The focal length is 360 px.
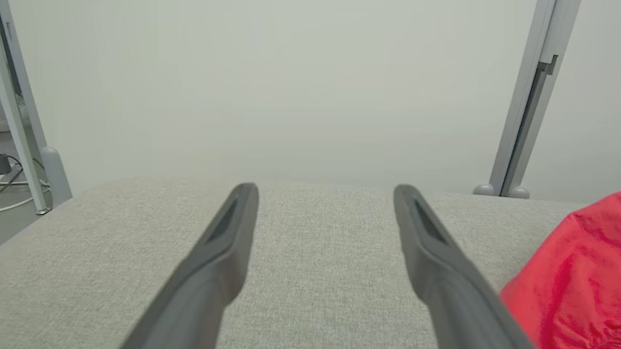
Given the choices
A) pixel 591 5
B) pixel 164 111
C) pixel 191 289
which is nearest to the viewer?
pixel 191 289

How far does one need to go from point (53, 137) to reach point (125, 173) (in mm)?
187

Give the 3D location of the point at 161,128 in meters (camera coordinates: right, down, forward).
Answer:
(-0.323, -0.102, 0.797)

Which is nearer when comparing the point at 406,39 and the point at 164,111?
the point at 406,39

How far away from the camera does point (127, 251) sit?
328mm

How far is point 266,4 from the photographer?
64.4cm

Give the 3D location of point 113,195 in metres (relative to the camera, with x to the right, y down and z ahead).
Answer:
(-0.235, 0.025, 0.441)

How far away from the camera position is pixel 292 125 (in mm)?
739

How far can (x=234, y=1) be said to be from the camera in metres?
0.652

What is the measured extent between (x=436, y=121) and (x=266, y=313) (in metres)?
0.542

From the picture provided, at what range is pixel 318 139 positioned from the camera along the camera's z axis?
29.20 inches

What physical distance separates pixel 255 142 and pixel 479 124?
0.457m

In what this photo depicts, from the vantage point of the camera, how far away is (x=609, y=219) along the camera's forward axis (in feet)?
0.842

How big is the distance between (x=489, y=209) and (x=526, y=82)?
1.173ft

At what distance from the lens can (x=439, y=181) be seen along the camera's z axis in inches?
28.73

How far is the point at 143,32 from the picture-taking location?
0.709 metres

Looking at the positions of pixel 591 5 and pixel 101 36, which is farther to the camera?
pixel 101 36

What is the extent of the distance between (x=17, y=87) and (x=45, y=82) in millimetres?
116

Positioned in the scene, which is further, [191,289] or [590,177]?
[590,177]

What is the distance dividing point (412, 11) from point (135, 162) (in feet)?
2.234

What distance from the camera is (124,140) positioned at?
0.832 m

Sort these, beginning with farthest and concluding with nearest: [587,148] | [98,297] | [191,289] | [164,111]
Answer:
[164,111] > [587,148] > [98,297] > [191,289]

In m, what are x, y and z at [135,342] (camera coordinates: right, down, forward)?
(-0.030, 0.029, 0.063)
